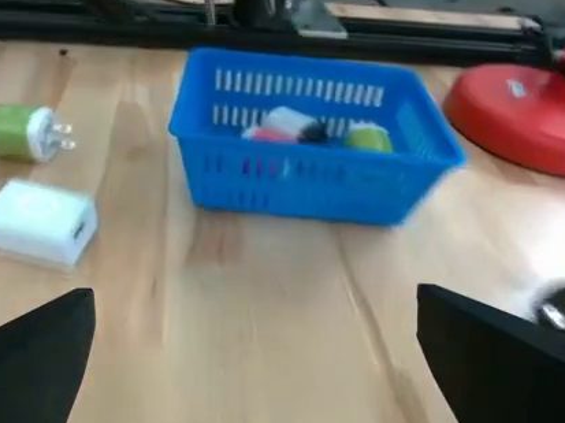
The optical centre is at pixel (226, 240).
Using camera axes x right, y up, z backward, what displacement in metres would take the gripper's fingertips to the white charger?
(-0.102, 0.027, -0.111)

